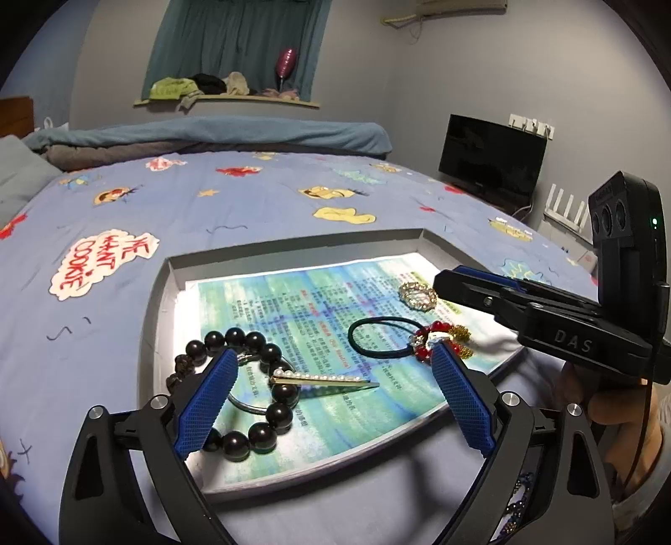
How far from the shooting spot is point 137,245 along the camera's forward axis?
0.253 metres

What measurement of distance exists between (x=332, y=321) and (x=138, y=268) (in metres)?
0.214

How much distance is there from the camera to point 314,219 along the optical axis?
0.380 metres

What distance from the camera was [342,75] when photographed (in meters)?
1.864

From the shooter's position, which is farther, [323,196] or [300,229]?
[323,196]

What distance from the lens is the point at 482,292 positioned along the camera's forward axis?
0.133m

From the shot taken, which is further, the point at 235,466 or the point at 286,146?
the point at 286,146

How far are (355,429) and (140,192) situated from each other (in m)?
0.579

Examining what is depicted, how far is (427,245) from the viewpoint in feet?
1.008

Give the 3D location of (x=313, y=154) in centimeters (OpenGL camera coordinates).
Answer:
(-9.5, 51.9, -101.0)

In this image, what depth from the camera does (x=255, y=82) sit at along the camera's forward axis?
2.045 meters

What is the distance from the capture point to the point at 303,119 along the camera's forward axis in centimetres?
200.3

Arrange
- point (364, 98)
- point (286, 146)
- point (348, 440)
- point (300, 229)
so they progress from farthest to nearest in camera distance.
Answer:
point (364, 98)
point (286, 146)
point (300, 229)
point (348, 440)

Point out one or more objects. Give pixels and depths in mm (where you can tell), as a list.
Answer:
- tray [294, 247]: 246 mm
- pearl clip [323, 380]: 142 mm
- black bead bracelet [248, 398]

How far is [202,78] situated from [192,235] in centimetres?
226.4

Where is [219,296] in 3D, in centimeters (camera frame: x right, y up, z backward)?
(-10.1, -1.7, -20.8)

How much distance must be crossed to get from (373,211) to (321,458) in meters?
0.418

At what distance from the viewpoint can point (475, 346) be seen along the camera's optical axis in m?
0.192
